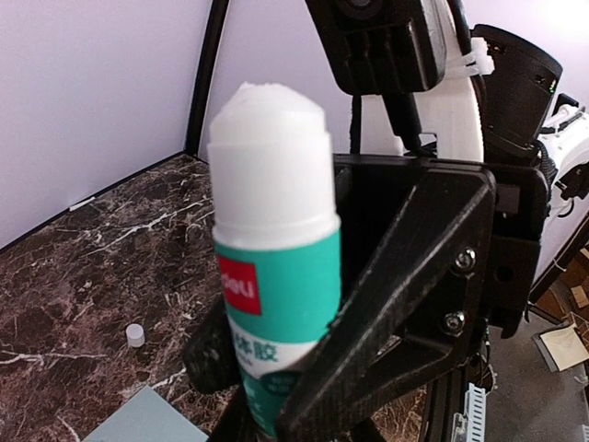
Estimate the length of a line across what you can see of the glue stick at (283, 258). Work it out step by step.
Real size ≈ 2.1 cm
Edge pixels: (218, 262), (339, 255)
Size in pixels = √((339 - 218)² + (262 - 255)²) = 121 px
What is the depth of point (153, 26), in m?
0.524
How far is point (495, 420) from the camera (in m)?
0.378
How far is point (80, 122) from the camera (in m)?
0.485
